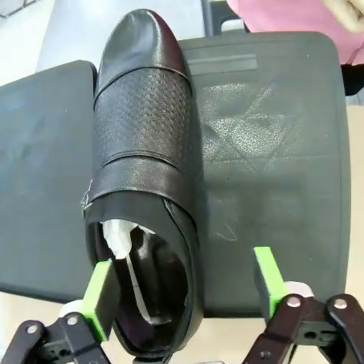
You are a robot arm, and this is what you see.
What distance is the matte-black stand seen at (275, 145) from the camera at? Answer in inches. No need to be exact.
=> 9
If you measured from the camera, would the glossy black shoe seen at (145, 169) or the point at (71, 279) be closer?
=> glossy black shoe seen at (145, 169)
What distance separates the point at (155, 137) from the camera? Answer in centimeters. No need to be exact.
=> 18
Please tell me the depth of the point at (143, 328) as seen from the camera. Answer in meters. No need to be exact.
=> 0.20
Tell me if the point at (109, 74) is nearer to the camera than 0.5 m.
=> yes
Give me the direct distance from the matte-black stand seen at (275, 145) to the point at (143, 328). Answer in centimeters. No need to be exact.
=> 18
